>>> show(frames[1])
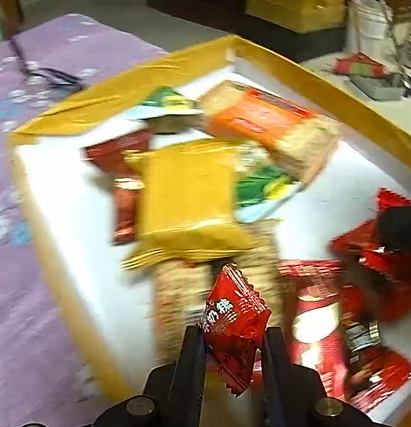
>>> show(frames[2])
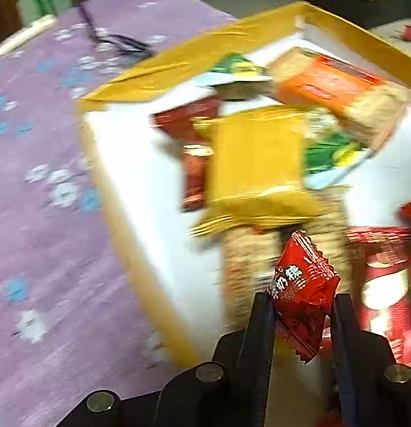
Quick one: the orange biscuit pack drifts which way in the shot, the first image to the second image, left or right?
right
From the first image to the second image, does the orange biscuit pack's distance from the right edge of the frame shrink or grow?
shrink
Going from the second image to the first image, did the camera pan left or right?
right
